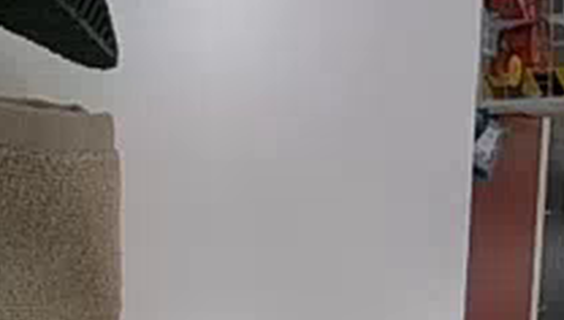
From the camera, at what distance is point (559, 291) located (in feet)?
10.743

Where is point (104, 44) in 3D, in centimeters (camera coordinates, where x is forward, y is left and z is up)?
(19.1, 5.3, 3.4)

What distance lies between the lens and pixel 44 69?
0.246 metres

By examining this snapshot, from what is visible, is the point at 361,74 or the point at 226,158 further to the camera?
the point at 361,74

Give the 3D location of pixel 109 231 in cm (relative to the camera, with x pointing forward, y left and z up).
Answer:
(22.8, 6.4, -2.8)

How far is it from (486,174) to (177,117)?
2.032 m

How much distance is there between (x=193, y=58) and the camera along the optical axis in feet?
0.978

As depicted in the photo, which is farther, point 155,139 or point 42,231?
point 155,139

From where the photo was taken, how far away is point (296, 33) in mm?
349

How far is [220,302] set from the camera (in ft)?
1.013

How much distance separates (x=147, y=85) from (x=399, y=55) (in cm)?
21.2

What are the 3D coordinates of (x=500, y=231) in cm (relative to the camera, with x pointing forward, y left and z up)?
(265.6, -103.0, -33.6)

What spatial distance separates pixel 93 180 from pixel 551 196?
329.3 centimetres

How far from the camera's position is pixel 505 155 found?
264.5 cm

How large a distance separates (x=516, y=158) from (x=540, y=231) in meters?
0.555

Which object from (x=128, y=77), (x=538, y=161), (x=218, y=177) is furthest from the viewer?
(x=538, y=161)

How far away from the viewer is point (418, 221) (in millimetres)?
450

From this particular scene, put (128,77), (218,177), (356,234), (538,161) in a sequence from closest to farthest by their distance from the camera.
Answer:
(128,77), (218,177), (356,234), (538,161)

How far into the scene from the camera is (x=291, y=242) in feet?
1.139

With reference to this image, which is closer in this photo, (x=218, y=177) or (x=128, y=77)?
(x=128, y=77)

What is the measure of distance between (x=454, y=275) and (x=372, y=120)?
0.589ft

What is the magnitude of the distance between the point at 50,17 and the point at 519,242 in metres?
2.964

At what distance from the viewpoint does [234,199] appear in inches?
12.41
